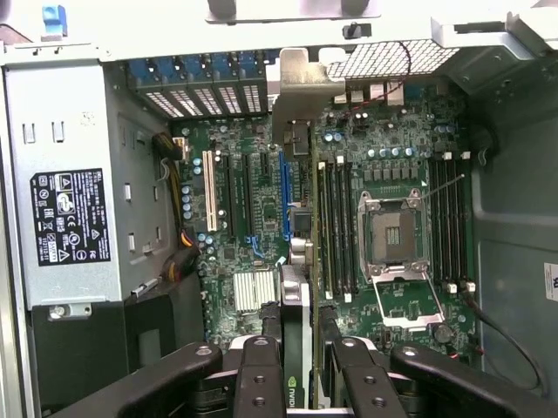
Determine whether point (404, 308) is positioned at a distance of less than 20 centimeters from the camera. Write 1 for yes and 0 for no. 0
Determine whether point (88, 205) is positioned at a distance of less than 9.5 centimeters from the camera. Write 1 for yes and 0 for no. 0
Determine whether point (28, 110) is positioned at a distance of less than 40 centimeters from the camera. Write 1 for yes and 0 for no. 1
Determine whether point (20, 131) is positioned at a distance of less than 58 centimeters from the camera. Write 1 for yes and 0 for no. 1
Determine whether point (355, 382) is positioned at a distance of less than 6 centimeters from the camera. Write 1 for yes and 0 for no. 0
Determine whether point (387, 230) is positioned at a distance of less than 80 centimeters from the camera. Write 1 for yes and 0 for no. 1
